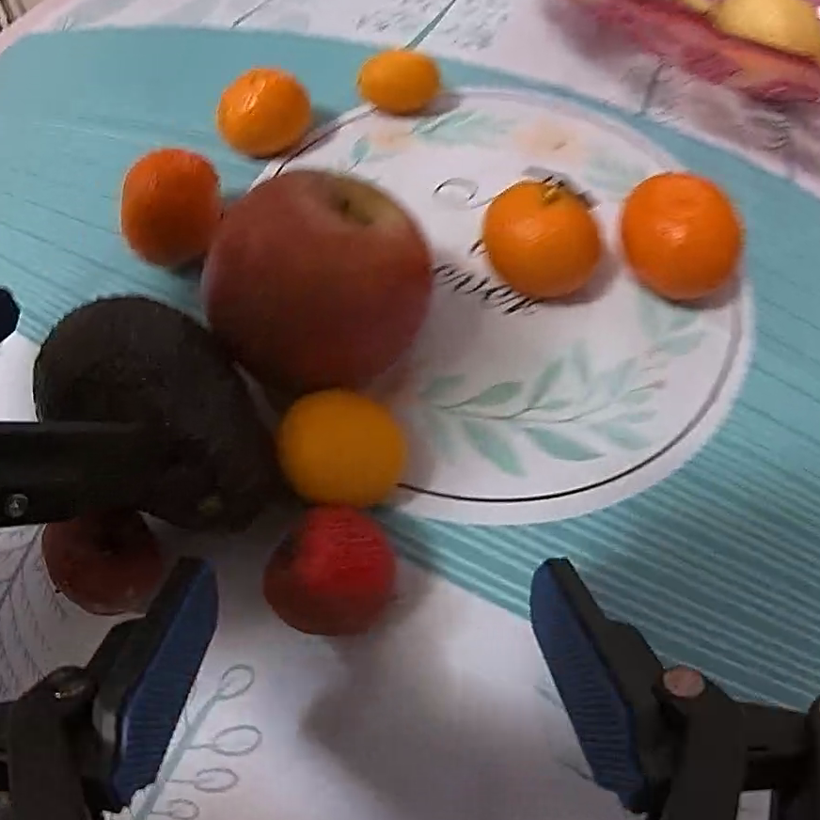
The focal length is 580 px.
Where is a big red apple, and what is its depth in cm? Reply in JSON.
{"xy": [316, 270], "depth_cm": 13.9}
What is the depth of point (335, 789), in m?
0.13
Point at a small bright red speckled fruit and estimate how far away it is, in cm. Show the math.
Pixel: (332, 572)
Edges: (265, 571), (395, 571)
Apparent size = 395 - 265 = 130 px
True size: about 3.2 cm
Depth = focal length * true size / apparent size = 580 * 3.2 / 130 = 14.3 cm
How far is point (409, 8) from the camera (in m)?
0.29
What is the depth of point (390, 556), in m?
0.14
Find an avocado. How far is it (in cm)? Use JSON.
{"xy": [118, 359], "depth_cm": 13.1}
